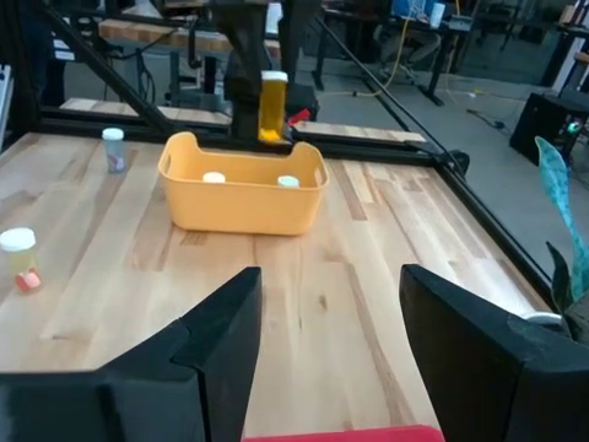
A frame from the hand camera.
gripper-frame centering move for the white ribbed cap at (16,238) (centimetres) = 26 left; 8 down
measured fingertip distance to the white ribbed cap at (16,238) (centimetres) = 36
